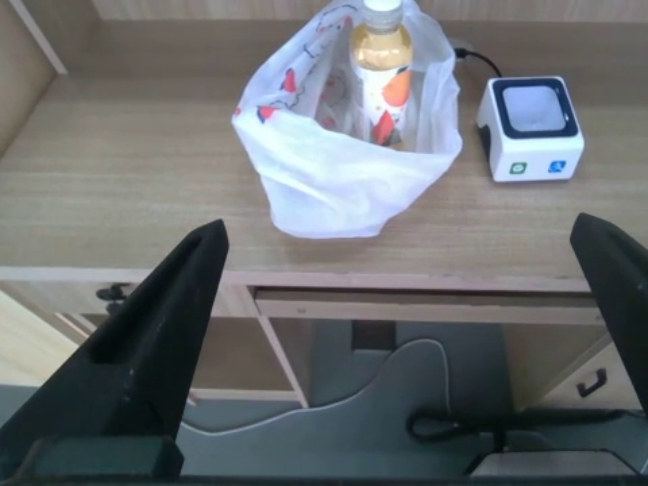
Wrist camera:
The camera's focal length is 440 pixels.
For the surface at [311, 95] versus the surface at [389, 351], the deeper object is the surface at [389, 351].
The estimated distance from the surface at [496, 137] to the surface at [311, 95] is 221 millimeters.
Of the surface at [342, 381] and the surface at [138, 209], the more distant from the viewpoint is the surface at [342, 381].
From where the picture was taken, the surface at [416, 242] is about 480 millimeters away.
